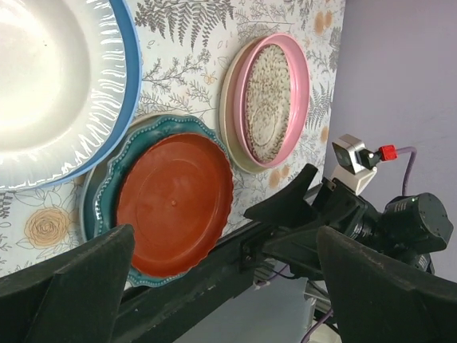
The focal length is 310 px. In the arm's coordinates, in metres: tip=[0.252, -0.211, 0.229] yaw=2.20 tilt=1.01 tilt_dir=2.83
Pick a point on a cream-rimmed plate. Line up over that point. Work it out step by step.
Cream-rimmed plate: at (52, 63)
Spot straight below the gripper: (50, 168)
Error right in the picture ≈ 0.026 m
Error up in the picture ≈ 0.082 m
Picture right, in the arm's axes = (cos(yaw), sin(yaw)) = (cos(2.20), sin(2.20)) = (-0.589, 0.808)
Picture up, in the arm's axes = (-sin(yaw), cos(yaw)) = (-0.808, -0.589)
Move = error right * picture right + error up * picture up = 0.026 * (-0.589, 0.808) + 0.082 * (-0.808, -0.589) = (-0.082, -0.027) m
Target = tip + move = (0.252, -0.211) + (-0.082, -0.027) = (0.170, -0.238) m
Length of the move = sqrt((-0.082)^2 + (-0.027)^2) = 0.086 m
Lined up before the move (within 0.02 m)? 0.086 >= 0.02, so no
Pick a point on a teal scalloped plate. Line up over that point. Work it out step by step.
Teal scalloped plate: at (163, 127)
Spot straight below the gripper: (50, 168)
Error right in the picture ≈ 0.117 m
Error up in the picture ≈ 0.021 m
Picture right, in the arm's axes = (cos(yaw), sin(yaw)) = (cos(2.20), sin(2.20)) = (-0.589, 0.808)
Picture up, in the arm's axes = (-sin(yaw), cos(yaw)) = (-0.808, -0.589)
Move = error right * picture right + error up * picture up = 0.117 * (-0.589, 0.808) + 0.021 * (-0.808, -0.589) = (-0.086, 0.082) m
Target = tip + move = (0.252, -0.211) + (-0.086, 0.082) = (0.166, -0.129) m
Length of the move = sqrt((-0.086)^2 + 0.082^2) = 0.119 m
Lined up before the move (within 0.02 m)? 0.119 >= 0.02, so no
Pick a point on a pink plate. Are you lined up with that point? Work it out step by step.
Pink plate: at (298, 65)
Spot straight below the gripper: (50, 168)
Error right in the picture ≈ 0.400 m
Error up in the picture ≈ 0.090 m
Picture right, in the arm's axes = (cos(yaw), sin(yaw)) = (cos(2.20), sin(2.20)) = (-0.589, 0.808)
Picture up, in the arm's axes = (-sin(yaw), cos(yaw)) = (-0.808, -0.589)
Move = error right * picture right + error up * picture up = 0.400 * (-0.589, 0.808) + 0.090 * (-0.808, -0.589) = (-0.308, 0.270) m
Target = tip + move = (0.252, -0.211) + (-0.308, 0.270) = (-0.056, 0.059) m
Length of the move = sqrt((-0.308)^2 + 0.270^2) = 0.410 m
Lined up (within 0.02 m)? 0.410 >= 0.02, so no
